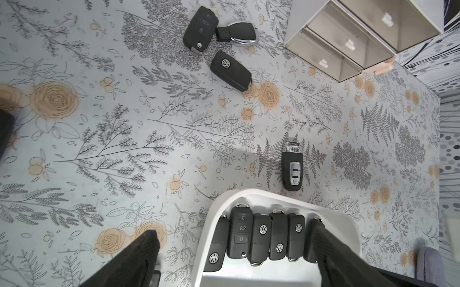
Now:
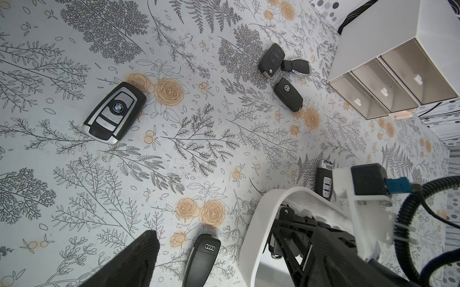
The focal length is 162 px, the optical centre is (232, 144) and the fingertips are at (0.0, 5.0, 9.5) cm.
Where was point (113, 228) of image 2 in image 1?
out of view
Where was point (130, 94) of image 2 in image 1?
out of view
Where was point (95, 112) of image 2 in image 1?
out of view
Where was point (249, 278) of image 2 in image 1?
out of view
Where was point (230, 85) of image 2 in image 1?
[148, 74]
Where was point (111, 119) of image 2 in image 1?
out of view
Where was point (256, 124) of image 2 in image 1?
[193, 117]
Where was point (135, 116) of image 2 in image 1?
[6, 142]
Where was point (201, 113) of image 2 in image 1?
[110, 119]
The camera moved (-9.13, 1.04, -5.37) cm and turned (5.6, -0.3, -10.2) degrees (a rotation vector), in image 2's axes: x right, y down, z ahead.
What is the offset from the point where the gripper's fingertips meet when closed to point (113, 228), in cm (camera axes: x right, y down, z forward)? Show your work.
In image 1: out of view, so can't triangulate
Estimated depth ≈ 19.8 cm
Right of the camera ≈ -14.6 cm
Down from the camera ≈ 9.6 cm
Offset = (right, down, depth) − fingertips = (-14.6, 9.6, 19.8) − (0.0, 5.0, 9.5) = (-14.6, 4.6, 10.3) cm
If I closed now, would that point be between the fingertips? no
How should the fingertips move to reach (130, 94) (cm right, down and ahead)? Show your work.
In image 1: out of view, so can't triangulate
Estimated depth ≈ 20.3 cm
Right of the camera ≈ -12.8 cm
Down from the camera ≈ -5.9 cm
Offset = (right, down, depth) − fingertips = (-12.8, -5.9, 20.3) − (0.0, 5.0, 9.5) = (-12.8, -10.9, 10.8) cm
If I closed now, would that point be between the fingertips? no
